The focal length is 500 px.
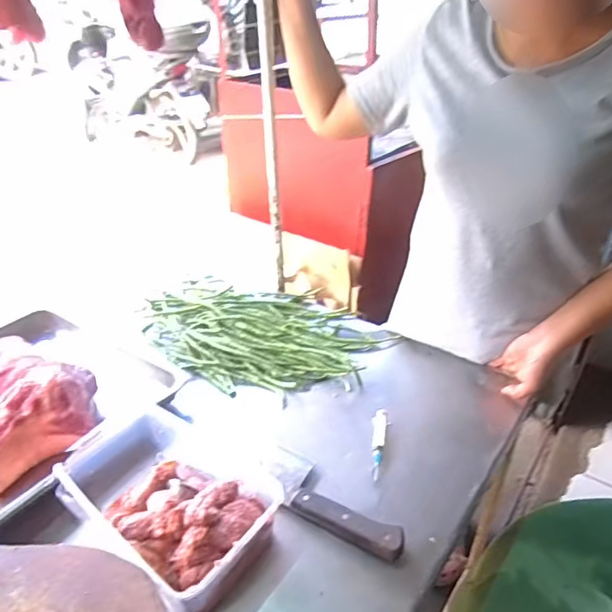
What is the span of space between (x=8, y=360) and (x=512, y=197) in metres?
0.747

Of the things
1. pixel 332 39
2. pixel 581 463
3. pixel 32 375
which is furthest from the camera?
pixel 332 39

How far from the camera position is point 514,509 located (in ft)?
4.584

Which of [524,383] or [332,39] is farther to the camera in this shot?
[332,39]

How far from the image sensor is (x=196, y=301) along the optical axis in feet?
3.206

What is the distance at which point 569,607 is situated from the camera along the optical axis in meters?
0.624

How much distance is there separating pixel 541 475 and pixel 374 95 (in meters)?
1.214

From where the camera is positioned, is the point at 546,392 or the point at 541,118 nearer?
the point at 541,118

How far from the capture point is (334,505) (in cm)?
58.0

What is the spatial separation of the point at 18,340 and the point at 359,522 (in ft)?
2.078

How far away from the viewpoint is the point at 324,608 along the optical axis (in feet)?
1.639

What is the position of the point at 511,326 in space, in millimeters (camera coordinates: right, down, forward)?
(312, 32, 747)

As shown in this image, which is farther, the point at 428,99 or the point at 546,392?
the point at 546,392

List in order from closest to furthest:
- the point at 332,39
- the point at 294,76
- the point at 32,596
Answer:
1. the point at 32,596
2. the point at 294,76
3. the point at 332,39

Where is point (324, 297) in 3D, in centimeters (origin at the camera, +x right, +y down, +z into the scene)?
(6.6, -2.7, 169.1)

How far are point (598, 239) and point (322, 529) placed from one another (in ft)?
1.761

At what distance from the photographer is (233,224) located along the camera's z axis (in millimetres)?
1999

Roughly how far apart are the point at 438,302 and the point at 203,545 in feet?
1.831

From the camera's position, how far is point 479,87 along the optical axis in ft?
2.169

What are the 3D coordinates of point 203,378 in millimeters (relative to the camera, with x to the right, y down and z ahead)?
(-165, 119, 812)

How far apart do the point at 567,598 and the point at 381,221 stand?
1221 mm

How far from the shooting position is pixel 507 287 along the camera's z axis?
71.2cm

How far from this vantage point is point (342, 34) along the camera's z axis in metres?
2.116
